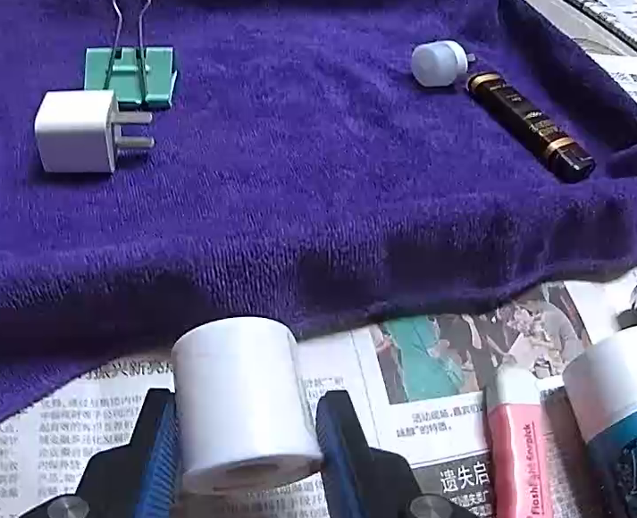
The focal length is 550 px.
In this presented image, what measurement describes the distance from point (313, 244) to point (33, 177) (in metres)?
0.12

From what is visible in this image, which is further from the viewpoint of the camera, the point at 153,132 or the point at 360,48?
the point at 360,48

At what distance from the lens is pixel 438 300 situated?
184 millimetres

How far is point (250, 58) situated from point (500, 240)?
0.16 meters

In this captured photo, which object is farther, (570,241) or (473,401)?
(570,241)

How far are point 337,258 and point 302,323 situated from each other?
0.02m

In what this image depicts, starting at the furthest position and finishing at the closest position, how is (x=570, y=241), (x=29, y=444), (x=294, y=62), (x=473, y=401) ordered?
(x=294, y=62) → (x=570, y=241) → (x=473, y=401) → (x=29, y=444)

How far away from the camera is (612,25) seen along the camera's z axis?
41.2 cm

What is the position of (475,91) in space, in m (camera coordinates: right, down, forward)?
(0.084, -0.087, 0.273)

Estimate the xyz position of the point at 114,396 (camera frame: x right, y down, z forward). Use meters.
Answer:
(-0.060, 0.041, 0.152)

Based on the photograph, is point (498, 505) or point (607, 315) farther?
point (607, 315)

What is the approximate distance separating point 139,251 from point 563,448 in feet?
0.48

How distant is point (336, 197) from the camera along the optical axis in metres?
0.21

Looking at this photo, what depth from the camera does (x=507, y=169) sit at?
0.24m

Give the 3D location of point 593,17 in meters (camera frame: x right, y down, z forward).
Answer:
(0.261, -0.220, 0.428)

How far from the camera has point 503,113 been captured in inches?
10.36

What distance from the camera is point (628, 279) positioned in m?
0.22

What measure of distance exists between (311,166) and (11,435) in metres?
0.15

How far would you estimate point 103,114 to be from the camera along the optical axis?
18.5cm

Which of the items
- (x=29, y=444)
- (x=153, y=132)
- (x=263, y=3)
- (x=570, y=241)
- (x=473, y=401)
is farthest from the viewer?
(x=263, y=3)

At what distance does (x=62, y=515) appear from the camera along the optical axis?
0.226 ft

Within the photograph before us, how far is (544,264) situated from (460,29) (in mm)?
195

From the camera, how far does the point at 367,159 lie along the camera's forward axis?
0.753ft
